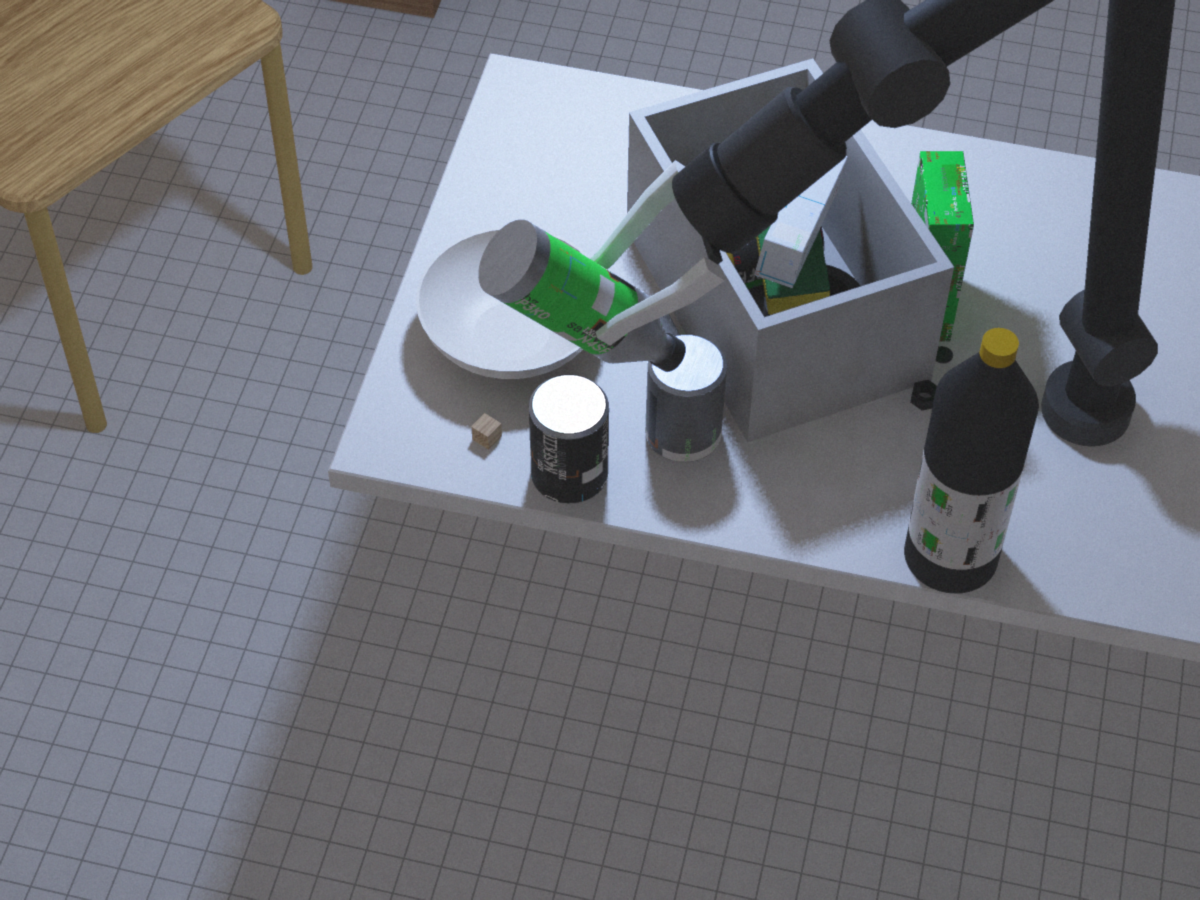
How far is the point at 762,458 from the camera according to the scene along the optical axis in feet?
7.11

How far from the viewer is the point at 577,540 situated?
2.91 m

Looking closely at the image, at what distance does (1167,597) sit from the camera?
2074mm

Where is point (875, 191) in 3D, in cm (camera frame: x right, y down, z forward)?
(26.7, -25.0, 217.9)

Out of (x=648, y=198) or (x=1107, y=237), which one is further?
(x=1107, y=237)

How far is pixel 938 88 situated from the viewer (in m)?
1.66

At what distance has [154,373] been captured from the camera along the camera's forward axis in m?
3.08

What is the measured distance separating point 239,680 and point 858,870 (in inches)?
31.14

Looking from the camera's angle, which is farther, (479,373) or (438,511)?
(438,511)

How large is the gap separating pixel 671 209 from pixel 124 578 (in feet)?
3.45

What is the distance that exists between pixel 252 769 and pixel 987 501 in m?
1.12

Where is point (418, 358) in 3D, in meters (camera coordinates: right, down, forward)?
(-0.180, -0.091, 2.238)

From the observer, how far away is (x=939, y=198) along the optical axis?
7.007 ft

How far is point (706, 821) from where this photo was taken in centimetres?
267.3

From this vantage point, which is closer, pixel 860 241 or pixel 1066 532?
pixel 1066 532

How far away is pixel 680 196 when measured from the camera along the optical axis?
67.85 inches

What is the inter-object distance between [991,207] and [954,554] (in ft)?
1.63
